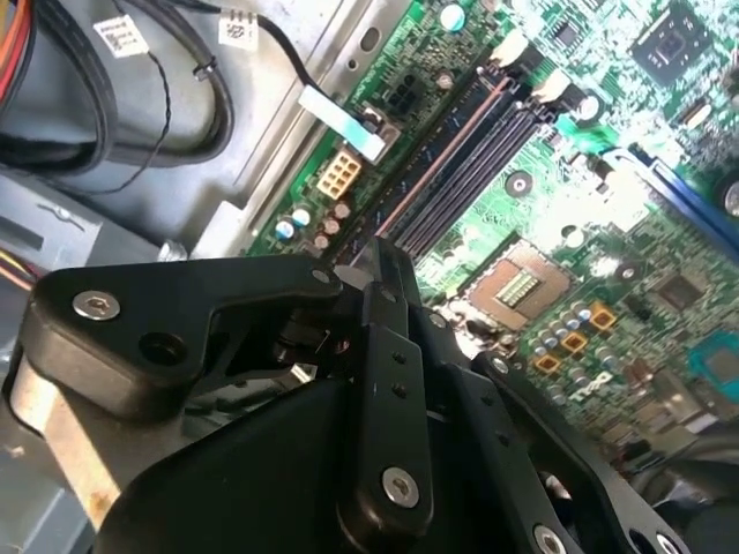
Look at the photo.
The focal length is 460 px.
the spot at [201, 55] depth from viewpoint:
17.5 centimetres.
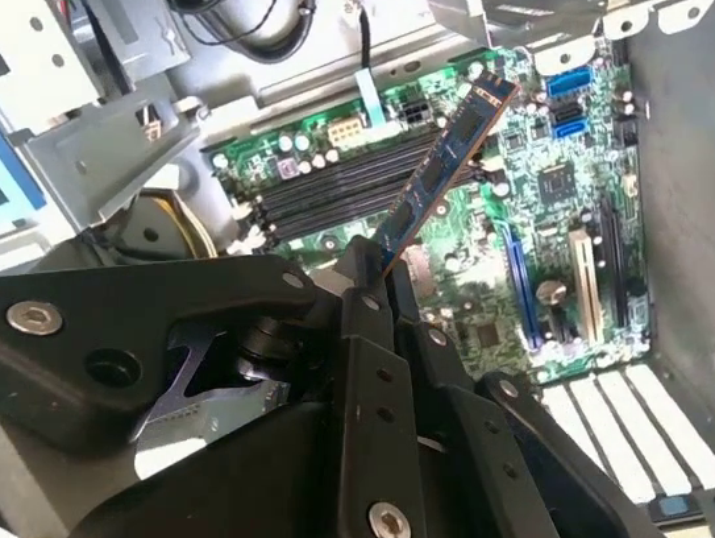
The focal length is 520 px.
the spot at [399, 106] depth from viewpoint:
30.0 centimetres.
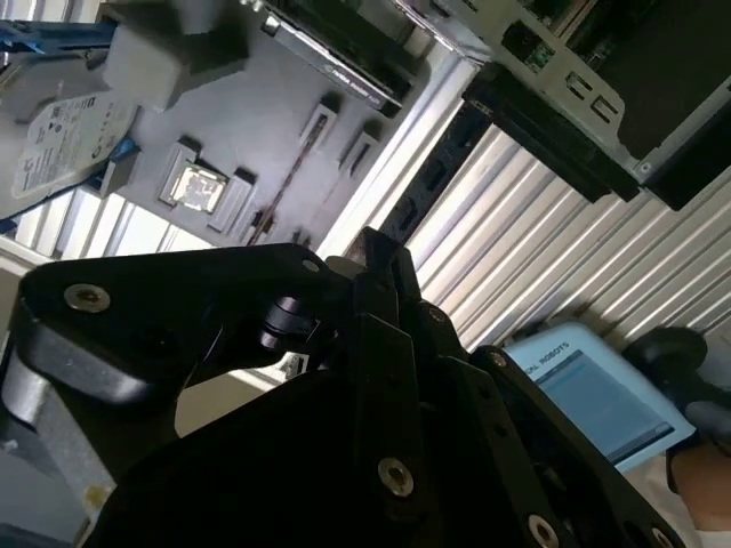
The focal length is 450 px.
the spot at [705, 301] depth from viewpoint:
42.2 centimetres.
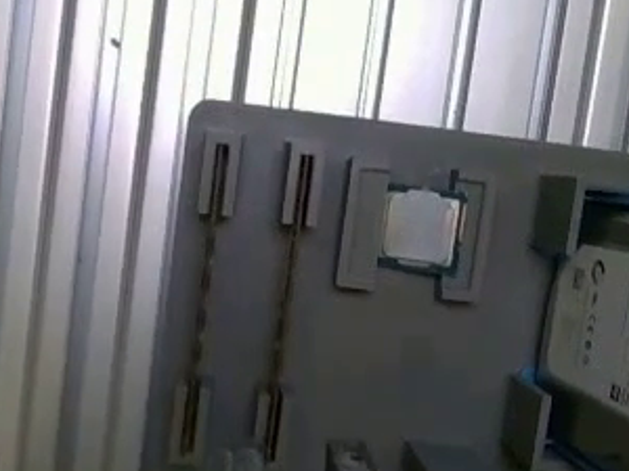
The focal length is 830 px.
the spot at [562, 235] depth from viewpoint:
35.6 centimetres.
